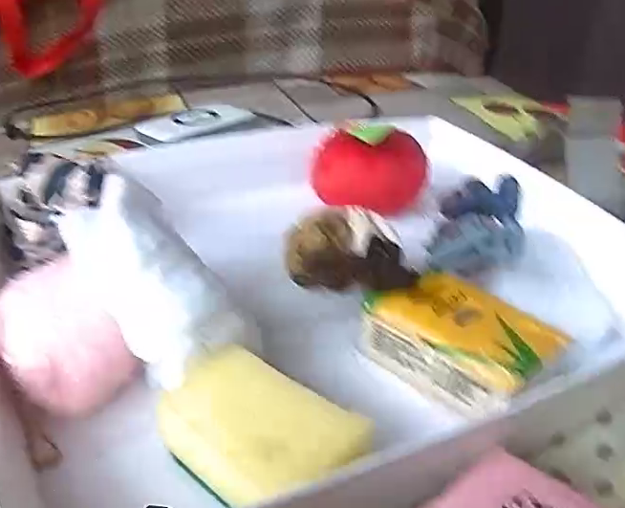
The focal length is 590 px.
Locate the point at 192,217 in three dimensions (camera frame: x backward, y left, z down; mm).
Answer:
(-345, 71, -23)

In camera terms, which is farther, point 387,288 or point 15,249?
point 15,249

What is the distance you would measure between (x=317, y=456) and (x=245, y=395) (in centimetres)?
3.2

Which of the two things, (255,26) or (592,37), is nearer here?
(255,26)

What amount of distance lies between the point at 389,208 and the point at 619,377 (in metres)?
0.176

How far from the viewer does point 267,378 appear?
0.184m

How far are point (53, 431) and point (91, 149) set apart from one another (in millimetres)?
334

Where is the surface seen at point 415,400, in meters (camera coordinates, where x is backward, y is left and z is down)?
(-0.219, -0.039, 0.056)

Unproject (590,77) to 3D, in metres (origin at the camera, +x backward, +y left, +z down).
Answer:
(-0.867, -0.438, -0.308)

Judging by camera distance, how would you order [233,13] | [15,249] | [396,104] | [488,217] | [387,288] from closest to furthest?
1. [387,288]
2. [488,217]
3. [15,249]
4. [396,104]
5. [233,13]

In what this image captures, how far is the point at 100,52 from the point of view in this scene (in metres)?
0.653

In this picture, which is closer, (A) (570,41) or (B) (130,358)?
(B) (130,358)

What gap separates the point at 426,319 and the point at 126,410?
0.386 feet

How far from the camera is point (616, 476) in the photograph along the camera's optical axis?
187 mm

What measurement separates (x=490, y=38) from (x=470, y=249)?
2.291ft

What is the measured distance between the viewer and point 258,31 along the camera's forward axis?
0.708 meters

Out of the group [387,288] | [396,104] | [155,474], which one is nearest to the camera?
[155,474]

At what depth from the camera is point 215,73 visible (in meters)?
0.716

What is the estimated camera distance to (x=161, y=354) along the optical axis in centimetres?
19.0

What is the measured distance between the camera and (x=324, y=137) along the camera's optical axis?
380 mm

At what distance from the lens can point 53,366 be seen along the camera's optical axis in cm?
18.7

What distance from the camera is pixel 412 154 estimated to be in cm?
34.0
